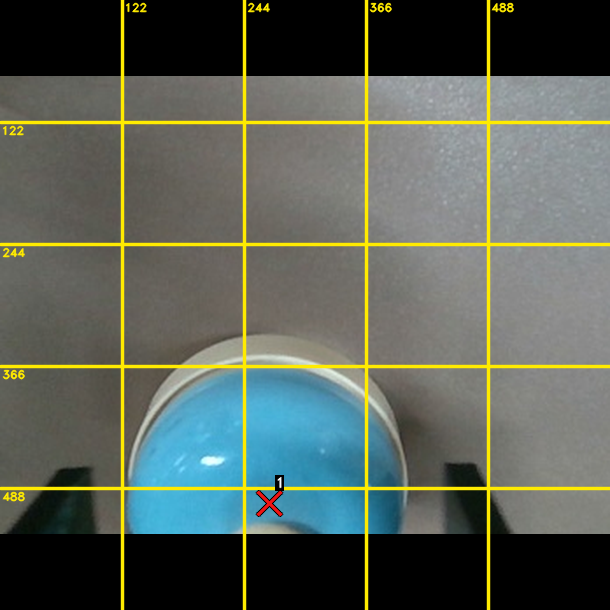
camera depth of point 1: 12.6 cm
